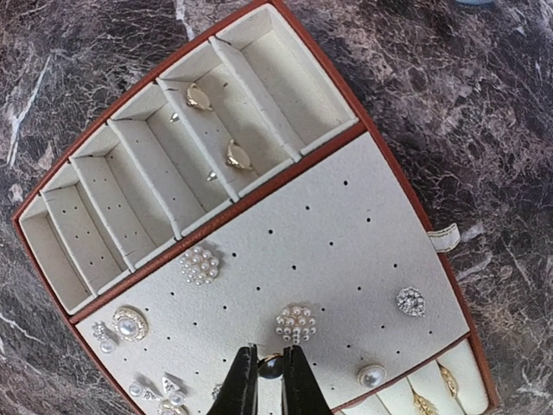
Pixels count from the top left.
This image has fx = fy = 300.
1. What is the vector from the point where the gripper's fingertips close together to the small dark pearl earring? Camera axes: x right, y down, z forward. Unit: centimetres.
0.0, 0.3, 0.1
